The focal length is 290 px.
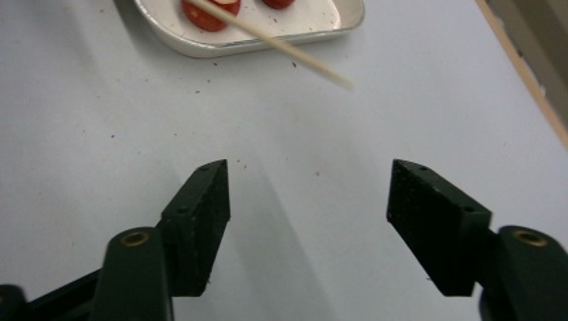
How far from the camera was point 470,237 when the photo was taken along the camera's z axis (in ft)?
0.216

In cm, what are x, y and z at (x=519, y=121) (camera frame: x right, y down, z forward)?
(26.1, -4.3, 32.0)

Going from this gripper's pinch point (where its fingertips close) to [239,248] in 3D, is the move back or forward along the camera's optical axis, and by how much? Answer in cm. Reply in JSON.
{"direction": "forward", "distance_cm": 2.0}

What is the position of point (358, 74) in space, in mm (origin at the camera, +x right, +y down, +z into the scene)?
(54, -62, 211)

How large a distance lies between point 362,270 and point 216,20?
15.5 centimetres

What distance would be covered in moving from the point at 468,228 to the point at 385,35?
0.218 metres

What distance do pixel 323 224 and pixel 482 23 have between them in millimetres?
362

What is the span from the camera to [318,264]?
15.0cm

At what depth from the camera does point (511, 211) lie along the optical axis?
25.5cm

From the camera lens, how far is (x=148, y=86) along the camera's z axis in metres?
0.135

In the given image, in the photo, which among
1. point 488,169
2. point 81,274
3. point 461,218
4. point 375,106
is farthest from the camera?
point 488,169

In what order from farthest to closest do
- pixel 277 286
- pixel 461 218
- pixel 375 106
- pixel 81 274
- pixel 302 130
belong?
1. pixel 375 106
2. pixel 302 130
3. pixel 277 286
4. pixel 81 274
5. pixel 461 218

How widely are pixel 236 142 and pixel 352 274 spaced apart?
3.73 inches

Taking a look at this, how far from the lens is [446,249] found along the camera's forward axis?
71 mm

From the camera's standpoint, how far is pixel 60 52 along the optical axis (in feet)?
0.398

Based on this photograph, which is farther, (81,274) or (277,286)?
(277,286)

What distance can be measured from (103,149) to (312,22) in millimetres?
153

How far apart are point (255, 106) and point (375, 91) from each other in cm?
10.2

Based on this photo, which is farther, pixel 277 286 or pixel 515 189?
pixel 515 189

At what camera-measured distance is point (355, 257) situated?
16.2cm

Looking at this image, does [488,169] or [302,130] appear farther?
[488,169]

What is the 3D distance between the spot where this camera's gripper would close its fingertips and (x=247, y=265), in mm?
52

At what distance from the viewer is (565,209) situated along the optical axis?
30.8 centimetres

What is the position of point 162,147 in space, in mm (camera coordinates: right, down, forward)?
(-54, -6, 130)

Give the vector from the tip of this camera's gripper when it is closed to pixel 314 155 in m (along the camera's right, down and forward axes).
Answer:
(0.009, -0.009, 0.057)

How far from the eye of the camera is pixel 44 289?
0.319 ft

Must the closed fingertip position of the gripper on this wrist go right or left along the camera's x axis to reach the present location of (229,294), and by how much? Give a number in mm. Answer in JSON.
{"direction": "left", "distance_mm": 32}
